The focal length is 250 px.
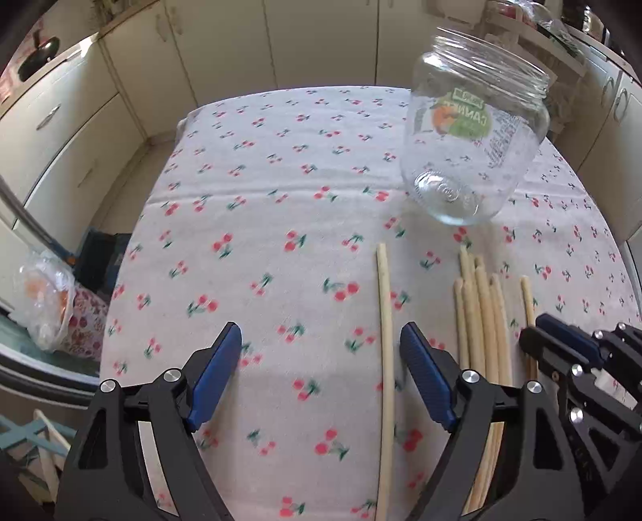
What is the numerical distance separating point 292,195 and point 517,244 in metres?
0.172

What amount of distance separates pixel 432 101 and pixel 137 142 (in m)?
1.344

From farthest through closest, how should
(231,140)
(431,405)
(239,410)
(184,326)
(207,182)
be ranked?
(231,140) > (207,182) > (184,326) > (239,410) > (431,405)

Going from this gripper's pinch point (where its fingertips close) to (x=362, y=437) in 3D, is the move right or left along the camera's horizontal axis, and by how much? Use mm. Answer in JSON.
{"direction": "right", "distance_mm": 21}

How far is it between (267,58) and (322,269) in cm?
91.5

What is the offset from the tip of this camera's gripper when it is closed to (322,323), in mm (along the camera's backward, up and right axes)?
(5, 3, 2)

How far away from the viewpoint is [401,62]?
62.4cm

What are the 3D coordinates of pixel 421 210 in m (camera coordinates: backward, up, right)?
(-0.159, 0.035, 0.071)

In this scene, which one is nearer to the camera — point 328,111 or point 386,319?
point 386,319

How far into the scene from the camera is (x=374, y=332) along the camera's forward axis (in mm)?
121

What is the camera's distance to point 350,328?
12.3cm

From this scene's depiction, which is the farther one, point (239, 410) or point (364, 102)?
point (364, 102)

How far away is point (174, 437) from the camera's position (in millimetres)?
43

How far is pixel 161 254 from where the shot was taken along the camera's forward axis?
0.150m

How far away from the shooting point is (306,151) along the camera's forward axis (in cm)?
19.5

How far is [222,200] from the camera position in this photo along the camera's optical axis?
0.171m

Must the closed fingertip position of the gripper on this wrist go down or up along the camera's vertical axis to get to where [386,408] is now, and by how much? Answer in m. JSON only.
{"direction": "down", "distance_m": 0.036}

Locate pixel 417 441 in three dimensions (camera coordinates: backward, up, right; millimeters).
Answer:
(-91, -89, 48)

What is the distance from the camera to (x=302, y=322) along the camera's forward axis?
0.413ft

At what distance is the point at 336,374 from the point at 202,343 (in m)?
0.074

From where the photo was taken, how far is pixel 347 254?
0.476ft

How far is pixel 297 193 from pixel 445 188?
0.328 ft

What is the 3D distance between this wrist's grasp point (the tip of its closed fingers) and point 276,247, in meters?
0.053

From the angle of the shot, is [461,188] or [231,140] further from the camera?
[231,140]

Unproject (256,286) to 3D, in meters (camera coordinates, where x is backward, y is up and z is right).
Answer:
(-0.136, -0.015, -0.036)

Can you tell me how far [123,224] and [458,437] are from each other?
43.20 inches

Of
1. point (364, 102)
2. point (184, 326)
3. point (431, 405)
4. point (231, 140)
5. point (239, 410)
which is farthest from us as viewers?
point (364, 102)
